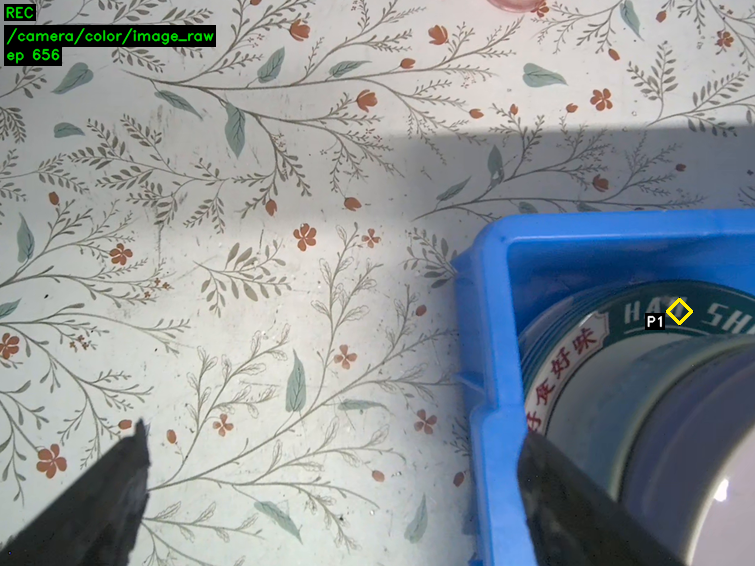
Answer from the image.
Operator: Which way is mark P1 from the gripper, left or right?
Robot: Right
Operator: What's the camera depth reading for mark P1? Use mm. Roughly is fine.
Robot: 225 mm
